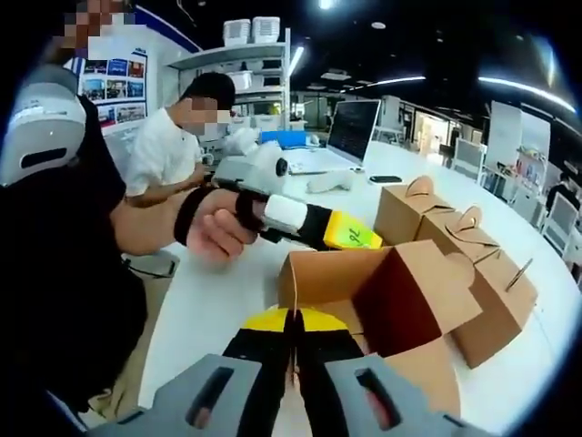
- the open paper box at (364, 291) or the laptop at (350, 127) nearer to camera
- That would be the open paper box.
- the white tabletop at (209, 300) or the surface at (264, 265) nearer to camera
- That would be the white tabletop at (209, 300).
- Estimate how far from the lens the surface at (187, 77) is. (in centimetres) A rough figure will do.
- 212 cm.
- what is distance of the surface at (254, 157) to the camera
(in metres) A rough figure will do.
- 0.19 m or so.
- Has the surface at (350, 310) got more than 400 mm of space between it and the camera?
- no
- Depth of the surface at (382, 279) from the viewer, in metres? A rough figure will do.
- 0.17 m.
